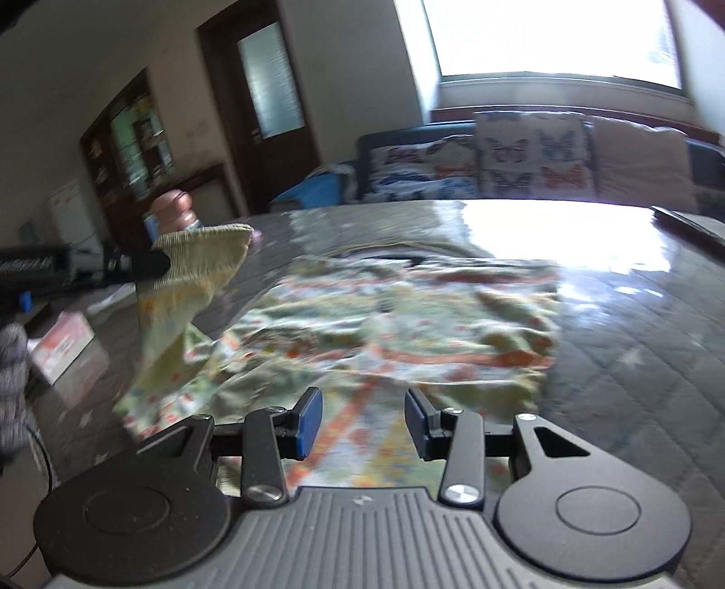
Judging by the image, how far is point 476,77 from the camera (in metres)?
1.969

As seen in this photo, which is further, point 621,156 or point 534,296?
point 621,156

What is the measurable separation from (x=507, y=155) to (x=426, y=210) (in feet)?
4.093

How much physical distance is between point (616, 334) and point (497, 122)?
5.334ft

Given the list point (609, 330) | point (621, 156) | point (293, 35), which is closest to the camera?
point (609, 330)

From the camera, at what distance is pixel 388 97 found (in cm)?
175.0

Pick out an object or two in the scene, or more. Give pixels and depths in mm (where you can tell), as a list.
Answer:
- grey quilted table (635, 363): 196 mm
- raised sleeve (190, 290)
- pink bottle (175, 213): 545 mm
- tissue pack (61, 347)

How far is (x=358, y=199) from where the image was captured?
5.860ft

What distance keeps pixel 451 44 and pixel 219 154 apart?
83.04 inches

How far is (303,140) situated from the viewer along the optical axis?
2378 mm

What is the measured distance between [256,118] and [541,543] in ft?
10.130

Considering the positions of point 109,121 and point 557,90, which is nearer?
point 557,90

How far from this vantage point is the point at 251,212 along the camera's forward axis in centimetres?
273.8

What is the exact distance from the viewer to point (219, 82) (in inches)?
83.72

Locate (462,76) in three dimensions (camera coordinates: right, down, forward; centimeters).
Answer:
(75.9, -179.7, 201.2)

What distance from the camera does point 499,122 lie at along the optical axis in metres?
1.412

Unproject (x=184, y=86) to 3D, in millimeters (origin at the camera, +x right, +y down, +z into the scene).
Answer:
(-1564, -1996, 2154)

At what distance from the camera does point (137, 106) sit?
2.488m
